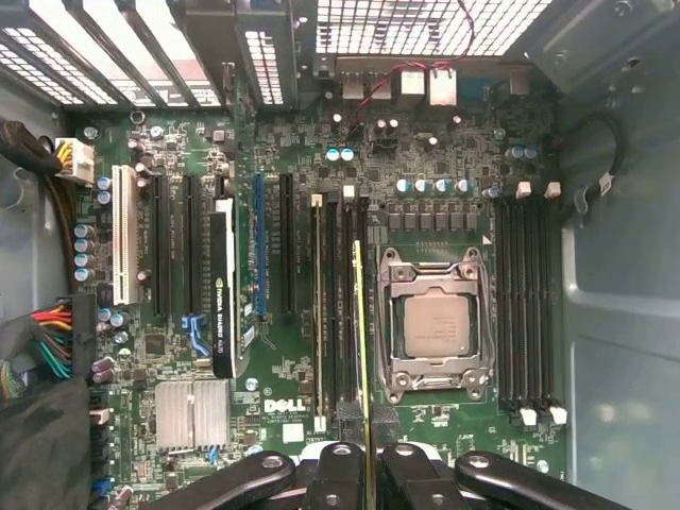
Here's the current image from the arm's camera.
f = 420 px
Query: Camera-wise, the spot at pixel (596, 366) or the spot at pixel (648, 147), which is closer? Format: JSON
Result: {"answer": "spot at pixel (648, 147)"}
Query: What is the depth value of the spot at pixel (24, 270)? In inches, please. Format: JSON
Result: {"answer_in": 9.1}
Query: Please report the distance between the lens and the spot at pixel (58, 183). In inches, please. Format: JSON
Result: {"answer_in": 9.9}
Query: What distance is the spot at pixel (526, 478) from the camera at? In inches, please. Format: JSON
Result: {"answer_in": 3.7}
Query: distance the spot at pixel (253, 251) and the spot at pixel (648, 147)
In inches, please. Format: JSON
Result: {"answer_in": 8.6}
